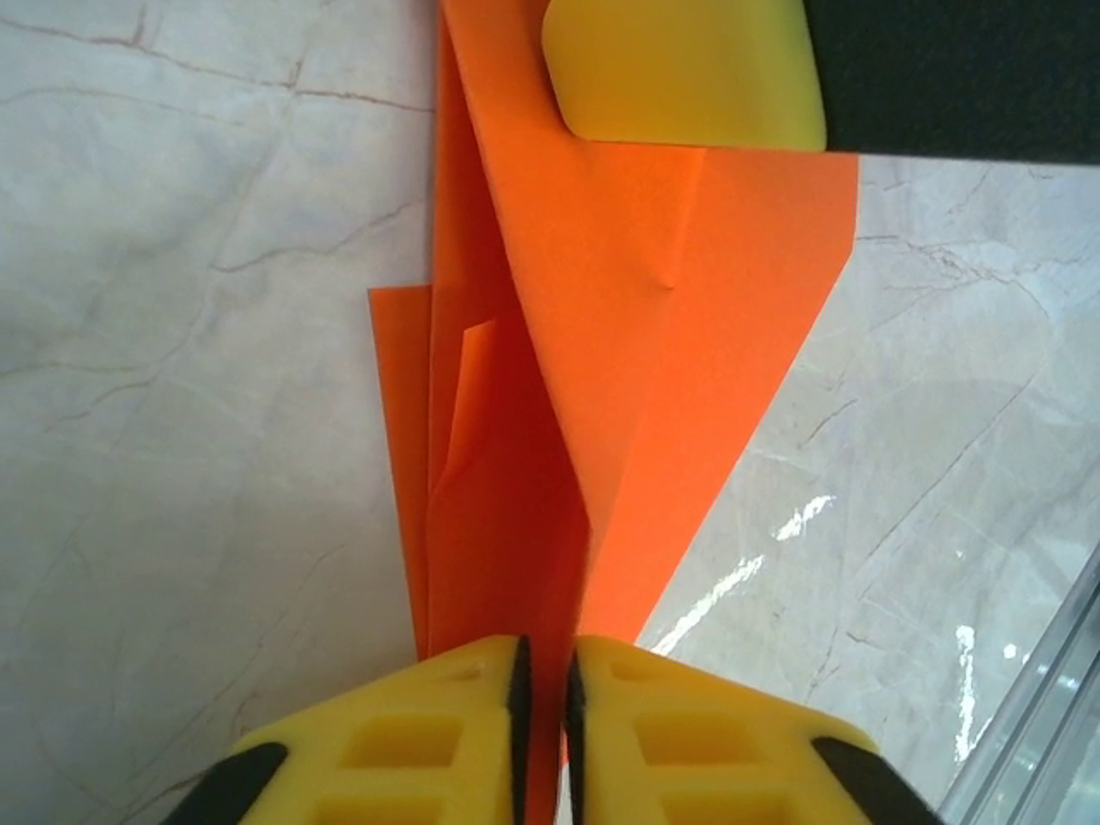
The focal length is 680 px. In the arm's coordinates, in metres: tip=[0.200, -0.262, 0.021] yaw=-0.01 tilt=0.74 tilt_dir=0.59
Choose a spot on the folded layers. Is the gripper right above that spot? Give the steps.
Folded layers: pixel (636, 344)
Going straight down, the gripper lands at: (519, 654)
Offset right in the picture: about 0.020 m
Offset up in the picture: about 0.045 m
Picture right, in the arm's axes = (cos(yaw), sin(yaw)) = (cos(-0.01), sin(-0.01)) = (1.000, -0.010)
Picture up, in the arm's axes = (-sin(yaw), cos(yaw)) = (0.010, 1.000)
Move = offset right * picture right + offset up * picture up = 0.020 * (1.000, -0.010) + 0.045 * (0.010, 1.000) = (0.020, 0.045) m
New position = tip + move = (0.200, -0.262) + (0.020, 0.045) = (0.220, -0.217) m
Distance to move = sqrt(0.020^2 + 0.045^2) = 0.049 m
Lined up (within 0.02 m)? 0.049 >= 0.02, so no
